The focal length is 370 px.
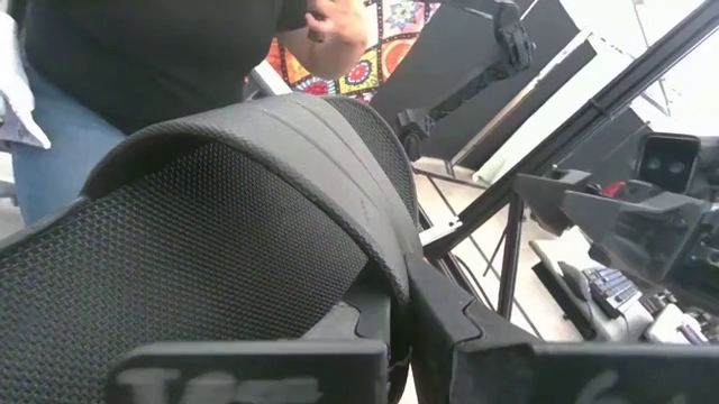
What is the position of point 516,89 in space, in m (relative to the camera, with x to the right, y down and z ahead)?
(1.600, -1.197, 3.772)

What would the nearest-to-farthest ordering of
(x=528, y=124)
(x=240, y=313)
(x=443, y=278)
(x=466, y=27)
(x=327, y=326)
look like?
(x=327, y=326), (x=443, y=278), (x=240, y=313), (x=466, y=27), (x=528, y=124)

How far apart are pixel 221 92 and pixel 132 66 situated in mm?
169

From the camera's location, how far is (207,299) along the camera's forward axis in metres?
0.13

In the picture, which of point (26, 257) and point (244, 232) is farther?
point (244, 232)

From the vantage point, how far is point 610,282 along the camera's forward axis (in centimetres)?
109.7

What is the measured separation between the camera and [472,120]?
4.02 m

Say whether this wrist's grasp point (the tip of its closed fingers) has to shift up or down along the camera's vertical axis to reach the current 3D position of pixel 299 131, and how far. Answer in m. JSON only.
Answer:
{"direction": "up", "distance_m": 0.038}

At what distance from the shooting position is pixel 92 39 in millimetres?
620

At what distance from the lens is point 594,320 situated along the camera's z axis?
0.98m

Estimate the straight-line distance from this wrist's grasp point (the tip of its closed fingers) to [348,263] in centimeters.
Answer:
5.1

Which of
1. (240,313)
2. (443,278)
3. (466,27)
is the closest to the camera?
(443,278)

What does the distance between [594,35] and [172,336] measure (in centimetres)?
429.3

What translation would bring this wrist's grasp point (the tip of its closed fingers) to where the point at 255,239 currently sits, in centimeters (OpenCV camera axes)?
(-5.2, -0.5, 3.4)

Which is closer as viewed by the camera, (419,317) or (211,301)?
(419,317)

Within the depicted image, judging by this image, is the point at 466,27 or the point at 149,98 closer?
the point at 149,98

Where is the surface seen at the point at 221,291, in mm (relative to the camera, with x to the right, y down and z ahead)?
(-51, 32, 133)

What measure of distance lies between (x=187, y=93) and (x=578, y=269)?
1092 mm

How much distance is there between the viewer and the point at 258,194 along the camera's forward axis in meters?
0.14

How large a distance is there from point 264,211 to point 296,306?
0.04m

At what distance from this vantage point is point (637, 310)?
1.08 meters

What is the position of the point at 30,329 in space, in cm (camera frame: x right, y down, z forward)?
(-9.5, 3.6, 10.4)

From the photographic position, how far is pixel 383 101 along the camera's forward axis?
2988 millimetres

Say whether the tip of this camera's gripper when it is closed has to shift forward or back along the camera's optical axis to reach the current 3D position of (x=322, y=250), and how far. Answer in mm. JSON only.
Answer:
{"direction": "forward", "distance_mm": 44}

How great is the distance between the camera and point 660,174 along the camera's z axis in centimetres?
28.1

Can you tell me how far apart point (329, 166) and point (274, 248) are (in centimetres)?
6.4

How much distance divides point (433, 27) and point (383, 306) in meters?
2.90
